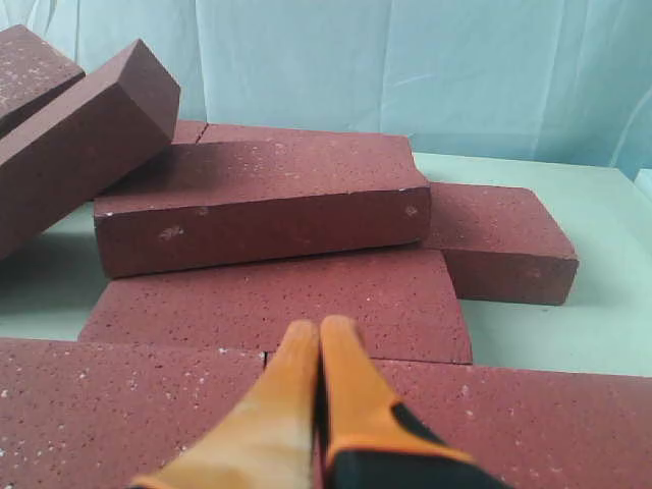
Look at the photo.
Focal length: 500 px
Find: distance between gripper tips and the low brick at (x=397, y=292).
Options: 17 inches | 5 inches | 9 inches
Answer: 9 inches
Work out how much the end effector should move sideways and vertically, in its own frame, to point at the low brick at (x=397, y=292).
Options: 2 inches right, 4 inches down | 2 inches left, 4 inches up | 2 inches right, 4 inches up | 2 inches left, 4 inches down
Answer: 2 inches right, 4 inches down
